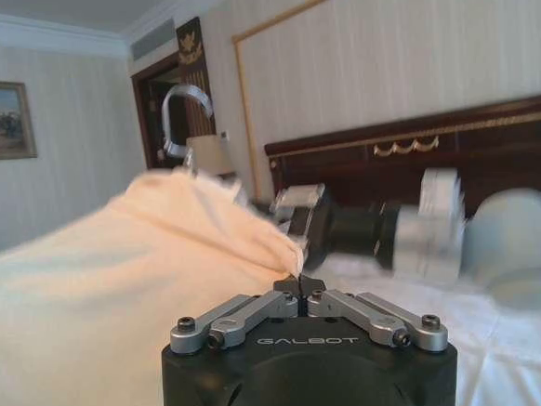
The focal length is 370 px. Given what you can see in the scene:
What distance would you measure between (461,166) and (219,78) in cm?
185.2

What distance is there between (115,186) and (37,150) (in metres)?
0.718

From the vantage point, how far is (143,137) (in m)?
3.701

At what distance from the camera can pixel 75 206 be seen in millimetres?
3285

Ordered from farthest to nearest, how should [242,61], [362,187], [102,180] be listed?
[102,180] > [242,61] > [362,187]

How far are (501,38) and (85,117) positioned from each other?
323.1 centimetres

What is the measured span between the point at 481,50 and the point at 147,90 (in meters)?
2.986

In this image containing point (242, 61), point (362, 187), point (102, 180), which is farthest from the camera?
point (102, 180)

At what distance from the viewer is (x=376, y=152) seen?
202.0 centimetres

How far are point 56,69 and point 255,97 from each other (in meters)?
1.887

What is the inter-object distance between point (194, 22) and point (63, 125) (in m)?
1.468

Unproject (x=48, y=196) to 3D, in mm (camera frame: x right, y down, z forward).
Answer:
(-1882, -55, 3127)

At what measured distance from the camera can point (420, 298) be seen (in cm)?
100.9

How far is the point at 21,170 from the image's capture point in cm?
298.5

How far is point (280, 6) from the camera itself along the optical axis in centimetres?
232.7

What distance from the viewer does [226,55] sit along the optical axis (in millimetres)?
2716

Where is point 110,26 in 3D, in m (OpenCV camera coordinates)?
(-1.470, -1.622, 3.361)

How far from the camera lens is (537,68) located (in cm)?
152.0

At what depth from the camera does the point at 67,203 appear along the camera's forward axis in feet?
10.612

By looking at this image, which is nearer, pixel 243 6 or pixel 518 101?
pixel 518 101

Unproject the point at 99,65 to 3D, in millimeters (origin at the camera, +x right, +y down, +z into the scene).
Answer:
(-1602, -1294, 3449)

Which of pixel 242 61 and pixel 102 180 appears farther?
pixel 102 180
